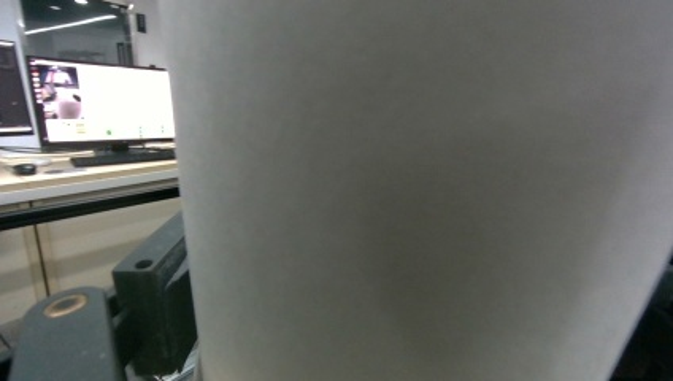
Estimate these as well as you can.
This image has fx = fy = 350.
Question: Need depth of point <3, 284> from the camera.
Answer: approximately 1.17 m

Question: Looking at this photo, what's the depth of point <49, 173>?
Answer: approximately 1.24 m

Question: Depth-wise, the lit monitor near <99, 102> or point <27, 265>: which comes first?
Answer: point <27, 265>

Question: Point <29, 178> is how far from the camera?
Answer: approximately 1.17 m

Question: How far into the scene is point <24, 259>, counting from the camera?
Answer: approximately 1.21 m

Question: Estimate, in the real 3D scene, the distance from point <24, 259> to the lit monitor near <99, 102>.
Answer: approximately 0.69 m

